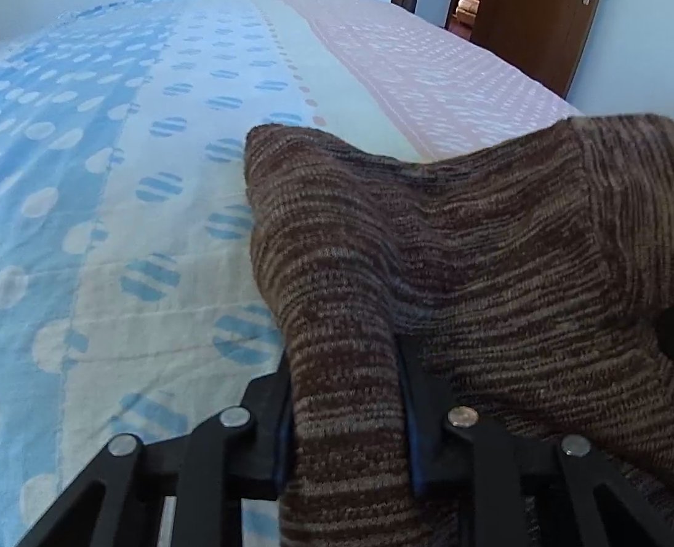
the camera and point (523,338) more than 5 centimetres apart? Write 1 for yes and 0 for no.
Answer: 1
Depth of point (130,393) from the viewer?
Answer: 12.6 centimetres
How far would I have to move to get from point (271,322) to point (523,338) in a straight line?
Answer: 10.0 centimetres
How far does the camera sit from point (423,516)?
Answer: 7.0 centimetres
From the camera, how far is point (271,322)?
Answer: 15.9 centimetres
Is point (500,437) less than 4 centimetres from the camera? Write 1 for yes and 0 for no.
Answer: 0
